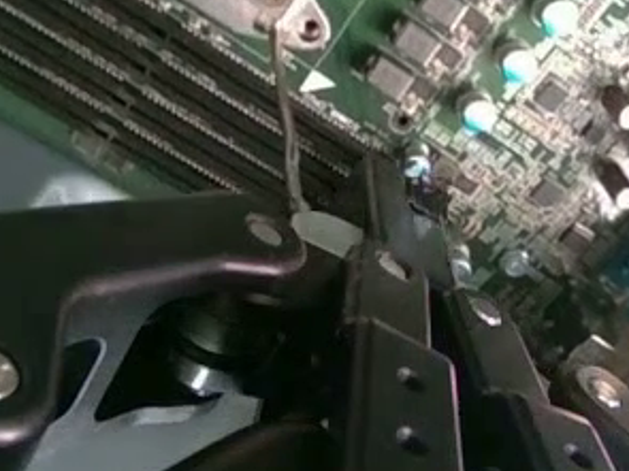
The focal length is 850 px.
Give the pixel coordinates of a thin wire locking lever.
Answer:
(288,111)

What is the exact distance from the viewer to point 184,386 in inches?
4.25

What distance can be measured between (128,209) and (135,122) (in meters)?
0.116

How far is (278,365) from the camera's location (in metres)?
0.114

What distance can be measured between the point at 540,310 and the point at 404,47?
88 mm

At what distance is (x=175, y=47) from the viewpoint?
20.5cm

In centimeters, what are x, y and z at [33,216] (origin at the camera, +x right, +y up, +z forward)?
(-3.1, 0.2, 9.5)

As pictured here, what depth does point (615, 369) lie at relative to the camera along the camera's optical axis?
220 millimetres

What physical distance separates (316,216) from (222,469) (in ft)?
0.200

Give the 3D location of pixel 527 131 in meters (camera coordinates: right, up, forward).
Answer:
(0.054, 0.026, 0.214)

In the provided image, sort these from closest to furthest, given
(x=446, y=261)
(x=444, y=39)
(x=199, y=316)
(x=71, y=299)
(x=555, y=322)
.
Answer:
1. (x=71, y=299)
2. (x=199, y=316)
3. (x=446, y=261)
4. (x=444, y=39)
5. (x=555, y=322)

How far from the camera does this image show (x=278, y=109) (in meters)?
0.212

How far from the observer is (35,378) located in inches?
2.93

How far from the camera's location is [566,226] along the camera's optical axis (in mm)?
227

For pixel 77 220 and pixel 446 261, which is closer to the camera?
pixel 77 220

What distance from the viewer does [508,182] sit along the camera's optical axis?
22.1 cm

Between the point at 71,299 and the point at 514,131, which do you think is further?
the point at 514,131
